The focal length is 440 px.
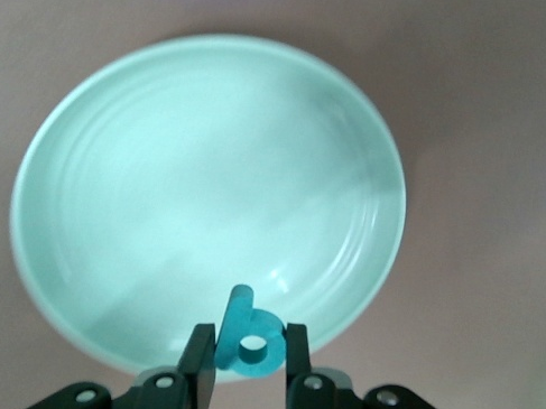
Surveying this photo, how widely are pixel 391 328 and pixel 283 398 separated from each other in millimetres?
97

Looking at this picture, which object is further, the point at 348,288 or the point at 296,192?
the point at 348,288

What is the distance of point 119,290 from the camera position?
9.84 inches

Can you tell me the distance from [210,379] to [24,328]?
0.168 m

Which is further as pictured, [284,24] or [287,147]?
[287,147]

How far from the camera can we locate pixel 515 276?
1.013 ft

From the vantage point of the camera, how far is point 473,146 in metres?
0.255

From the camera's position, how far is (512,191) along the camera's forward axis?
10.83 inches

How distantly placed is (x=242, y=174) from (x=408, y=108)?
0.324ft

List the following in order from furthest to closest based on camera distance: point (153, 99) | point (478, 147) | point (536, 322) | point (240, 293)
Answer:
point (536, 322), point (478, 147), point (153, 99), point (240, 293)

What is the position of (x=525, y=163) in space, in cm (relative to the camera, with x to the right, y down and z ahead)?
(15.8, -2.6, 26.7)

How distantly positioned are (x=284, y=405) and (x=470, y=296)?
0.524ft

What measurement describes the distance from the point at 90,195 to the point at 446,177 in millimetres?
203

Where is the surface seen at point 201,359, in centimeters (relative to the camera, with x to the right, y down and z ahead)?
(-2.2, 4.8, 13.6)

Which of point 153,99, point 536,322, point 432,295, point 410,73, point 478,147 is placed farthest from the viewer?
point 536,322

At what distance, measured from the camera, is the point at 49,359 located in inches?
10.80

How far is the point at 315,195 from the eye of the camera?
0.814ft

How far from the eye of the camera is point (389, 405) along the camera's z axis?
106mm

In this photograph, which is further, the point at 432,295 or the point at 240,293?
the point at 432,295

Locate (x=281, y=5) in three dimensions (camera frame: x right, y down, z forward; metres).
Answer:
(0.004, -0.095, 0.203)

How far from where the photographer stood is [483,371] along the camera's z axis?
1.154 feet

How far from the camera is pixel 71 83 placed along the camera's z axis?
0.204 metres

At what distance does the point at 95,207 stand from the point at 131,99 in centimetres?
6.2
